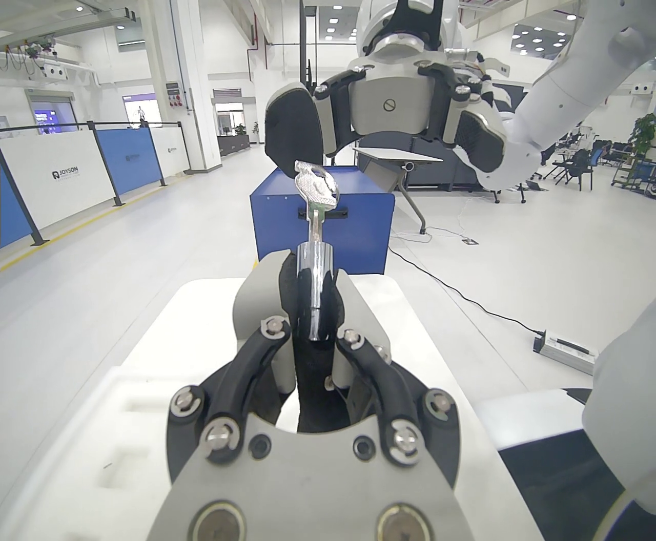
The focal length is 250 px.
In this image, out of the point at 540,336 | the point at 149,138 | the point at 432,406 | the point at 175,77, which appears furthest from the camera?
the point at 175,77

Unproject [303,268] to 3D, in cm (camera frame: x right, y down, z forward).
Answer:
(-0.5, -0.3, 12.5)

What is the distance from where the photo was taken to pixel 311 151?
0.572ft

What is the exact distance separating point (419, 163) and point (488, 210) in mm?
1765

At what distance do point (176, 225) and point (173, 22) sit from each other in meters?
4.295

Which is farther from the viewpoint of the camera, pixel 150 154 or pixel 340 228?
pixel 150 154

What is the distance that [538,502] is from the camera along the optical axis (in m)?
0.487

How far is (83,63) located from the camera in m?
4.265

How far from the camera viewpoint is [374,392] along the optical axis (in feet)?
0.237

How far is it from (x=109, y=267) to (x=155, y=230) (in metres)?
0.840

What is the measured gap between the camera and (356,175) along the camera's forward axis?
0.985m

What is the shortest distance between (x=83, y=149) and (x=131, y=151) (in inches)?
37.06

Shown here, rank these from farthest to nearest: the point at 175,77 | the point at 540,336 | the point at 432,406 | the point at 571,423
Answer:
the point at 175,77
the point at 540,336
the point at 571,423
the point at 432,406

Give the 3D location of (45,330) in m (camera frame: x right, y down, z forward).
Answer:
(-1.609, 0.333, 1.355)

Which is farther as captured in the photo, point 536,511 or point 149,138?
point 149,138

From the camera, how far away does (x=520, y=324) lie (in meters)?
1.410

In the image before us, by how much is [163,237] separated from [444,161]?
415.3 centimetres

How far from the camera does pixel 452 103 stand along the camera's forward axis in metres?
0.145

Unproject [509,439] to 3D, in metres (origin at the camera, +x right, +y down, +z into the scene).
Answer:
(0.463, 0.389, 0.541)

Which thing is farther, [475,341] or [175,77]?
[175,77]

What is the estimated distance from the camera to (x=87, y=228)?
2.869m

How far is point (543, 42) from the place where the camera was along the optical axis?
15.050 ft

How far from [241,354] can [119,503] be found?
33.1cm
